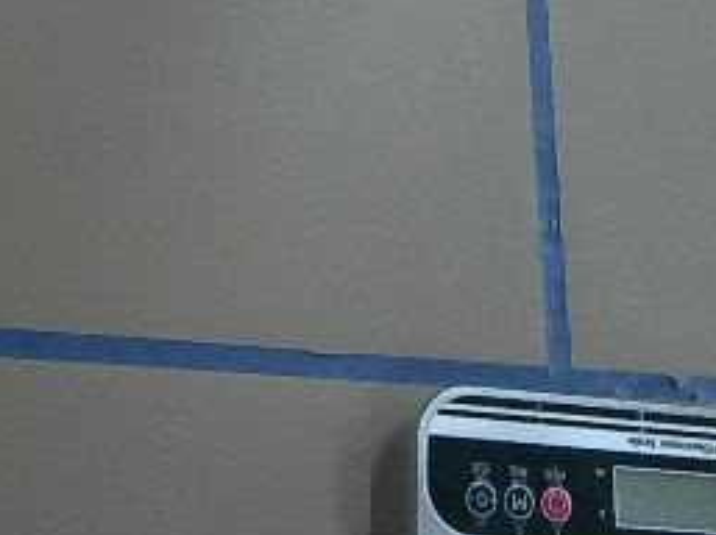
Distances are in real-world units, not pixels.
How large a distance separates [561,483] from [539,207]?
10.8cm

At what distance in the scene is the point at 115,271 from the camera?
457 millimetres

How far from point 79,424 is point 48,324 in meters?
0.036

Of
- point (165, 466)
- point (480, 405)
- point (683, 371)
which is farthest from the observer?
point (683, 371)

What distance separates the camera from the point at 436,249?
508mm

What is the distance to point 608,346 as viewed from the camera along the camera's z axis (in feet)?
1.741

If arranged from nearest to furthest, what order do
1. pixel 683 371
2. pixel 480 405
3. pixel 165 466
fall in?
1. pixel 165 466
2. pixel 480 405
3. pixel 683 371

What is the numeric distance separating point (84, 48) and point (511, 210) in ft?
0.589

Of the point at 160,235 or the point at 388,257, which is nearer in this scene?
the point at 160,235

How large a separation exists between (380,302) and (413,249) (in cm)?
2.6

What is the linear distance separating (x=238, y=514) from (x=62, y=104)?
15.8 centimetres

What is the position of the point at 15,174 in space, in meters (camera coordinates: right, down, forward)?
(-0.121, -0.032, 0.448)

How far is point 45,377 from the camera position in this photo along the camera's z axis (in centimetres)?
44.1

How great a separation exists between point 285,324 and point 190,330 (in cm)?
3.6

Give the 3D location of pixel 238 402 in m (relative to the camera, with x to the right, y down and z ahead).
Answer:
(-0.043, 0.048, 0.467)

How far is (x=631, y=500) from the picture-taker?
50.0cm

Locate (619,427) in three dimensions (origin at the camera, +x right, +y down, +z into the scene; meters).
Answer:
(0.095, 0.058, 0.504)

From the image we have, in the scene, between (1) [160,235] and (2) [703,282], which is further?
(2) [703,282]

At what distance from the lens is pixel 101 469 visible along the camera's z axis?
1.455 ft

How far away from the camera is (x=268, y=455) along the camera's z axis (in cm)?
46.8

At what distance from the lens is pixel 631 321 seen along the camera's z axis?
21.14 inches

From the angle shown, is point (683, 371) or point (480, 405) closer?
point (480, 405)

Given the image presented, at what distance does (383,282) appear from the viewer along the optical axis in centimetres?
49.7
